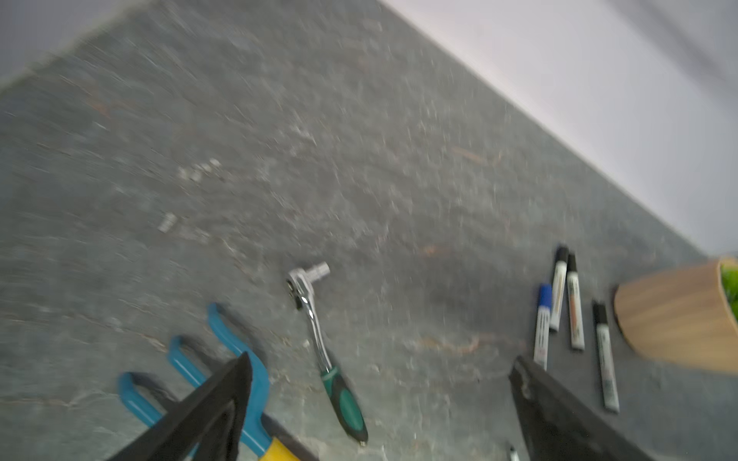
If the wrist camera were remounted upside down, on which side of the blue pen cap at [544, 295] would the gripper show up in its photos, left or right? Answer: right
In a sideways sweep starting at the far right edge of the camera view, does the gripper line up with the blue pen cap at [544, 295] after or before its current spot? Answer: before
